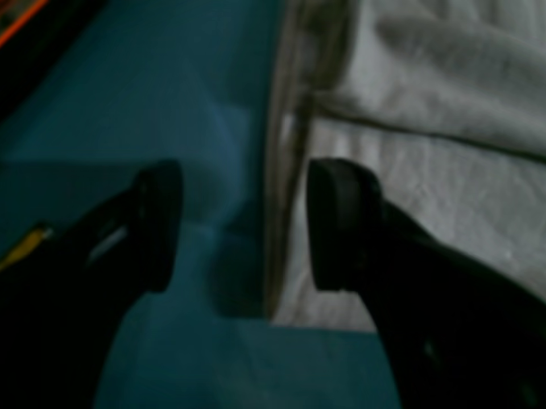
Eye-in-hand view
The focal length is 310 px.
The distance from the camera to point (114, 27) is 0.13 m.
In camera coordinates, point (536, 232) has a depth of 0.17 m.
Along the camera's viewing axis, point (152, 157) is 0.13 m out.
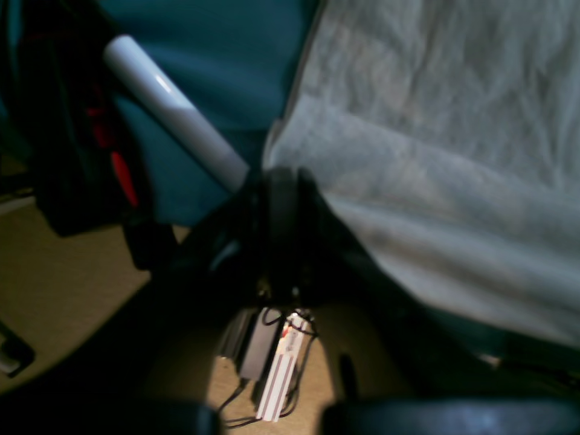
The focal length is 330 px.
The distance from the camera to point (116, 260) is 0.83 m.
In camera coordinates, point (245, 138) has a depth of 0.16 m.
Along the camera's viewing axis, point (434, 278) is 0.17 m out.
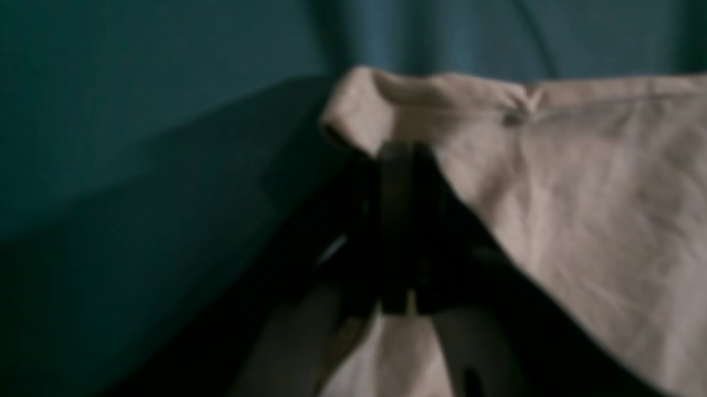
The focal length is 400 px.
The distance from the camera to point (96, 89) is 0.09 m.
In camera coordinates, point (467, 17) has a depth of 0.11 m.
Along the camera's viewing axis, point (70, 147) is 0.10 m out.
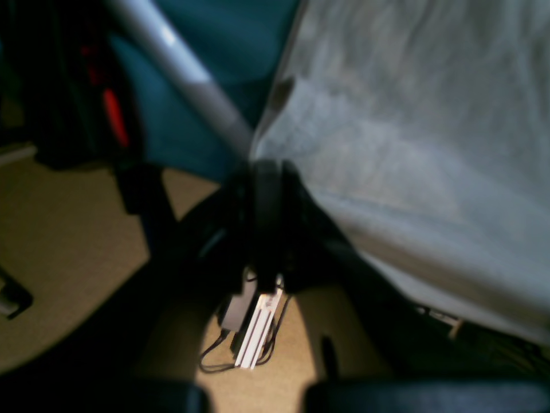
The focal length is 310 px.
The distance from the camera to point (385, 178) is 0.16 m.
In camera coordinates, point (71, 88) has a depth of 0.11 m.
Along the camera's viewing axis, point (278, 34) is 0.16 m out.
